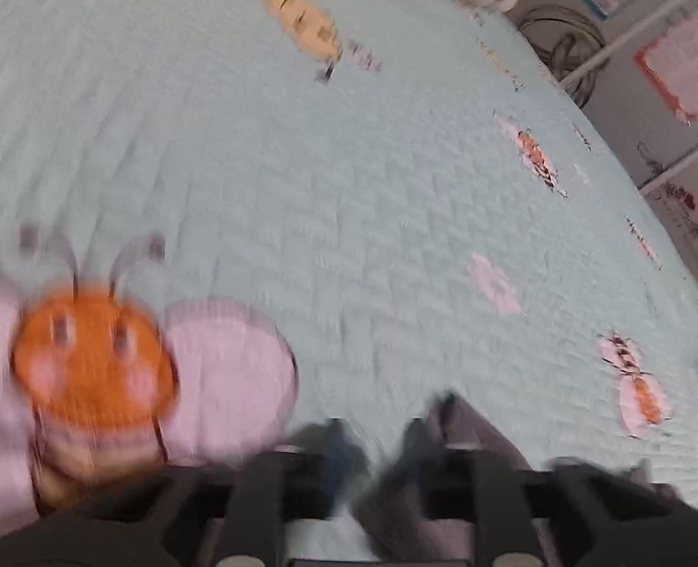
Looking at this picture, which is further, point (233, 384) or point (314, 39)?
point (314, 39)

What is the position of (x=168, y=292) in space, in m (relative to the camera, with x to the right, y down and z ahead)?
(-0.060, 0.002, 0.149)

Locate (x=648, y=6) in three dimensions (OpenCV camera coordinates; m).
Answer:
(1.401, -1.377, 1.639)

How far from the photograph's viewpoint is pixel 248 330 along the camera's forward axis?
0.16m

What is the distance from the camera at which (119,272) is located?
0.14 meters

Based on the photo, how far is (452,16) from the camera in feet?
2.46

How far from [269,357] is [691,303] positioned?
119.8cm

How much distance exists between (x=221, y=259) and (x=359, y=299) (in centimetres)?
6.6

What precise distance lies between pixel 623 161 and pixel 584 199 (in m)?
1.81

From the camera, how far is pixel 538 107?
0.77m

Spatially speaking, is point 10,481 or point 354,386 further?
point 354,386

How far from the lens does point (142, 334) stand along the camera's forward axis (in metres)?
0.13

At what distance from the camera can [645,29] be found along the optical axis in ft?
5.58

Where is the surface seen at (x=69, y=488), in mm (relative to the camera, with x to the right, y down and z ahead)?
(-72, 50, 96)

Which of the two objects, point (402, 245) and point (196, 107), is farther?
point (402, 245)

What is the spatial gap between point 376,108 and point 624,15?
2252 millimetres

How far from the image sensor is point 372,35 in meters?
0.41

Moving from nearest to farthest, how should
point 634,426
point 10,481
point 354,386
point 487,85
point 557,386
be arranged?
point 10,481
point 354,386
point 557,386
point 634,426
point 487,85

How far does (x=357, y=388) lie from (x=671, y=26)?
2467 mm

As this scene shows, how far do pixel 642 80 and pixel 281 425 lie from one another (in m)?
2.44

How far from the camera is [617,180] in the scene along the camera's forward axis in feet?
3.39

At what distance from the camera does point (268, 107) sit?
24.0cm

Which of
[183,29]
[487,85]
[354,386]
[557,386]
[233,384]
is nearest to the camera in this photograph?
[233,384]
